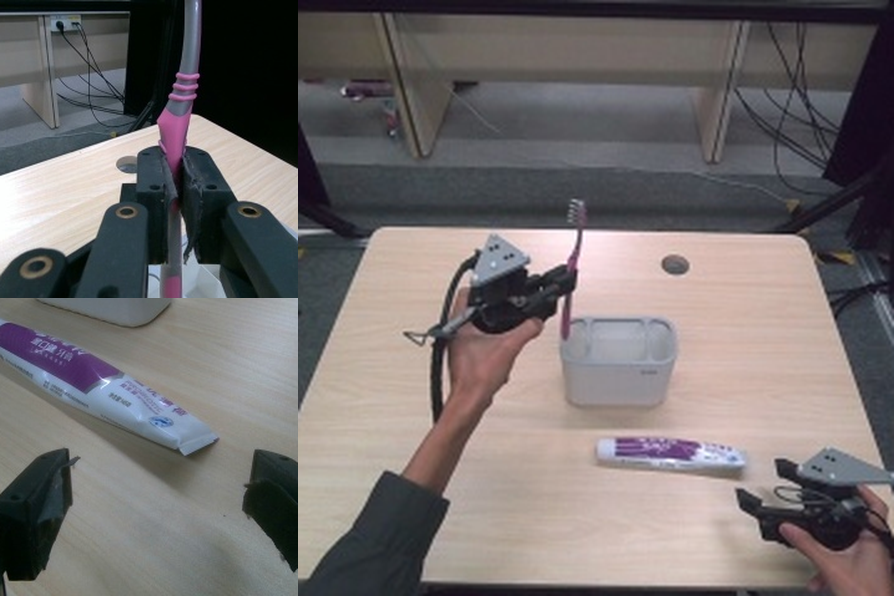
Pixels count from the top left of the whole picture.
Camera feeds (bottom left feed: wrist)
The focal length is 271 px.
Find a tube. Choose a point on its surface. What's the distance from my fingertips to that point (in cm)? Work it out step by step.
Where the fingertips would meet: pixel (156, 462), depth ≈ 11.2 cm
Tube: pixel (96, 385), depth ≈ 15.9 cm
Ahead = object depth - fingertip depth = 15.9 - 11.2 = 4.7 cm
Right of the fingertips ≈ -3.2 cm
Down from the fingertips ≈ -4.3 cm
Total distance = √(ahead² + right² + down²) = √(4.7² + (-3.2)² + (-4.3)²) = 7.1 cm
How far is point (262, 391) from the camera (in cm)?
18.1
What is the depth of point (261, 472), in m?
0.089
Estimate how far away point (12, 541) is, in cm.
6.6
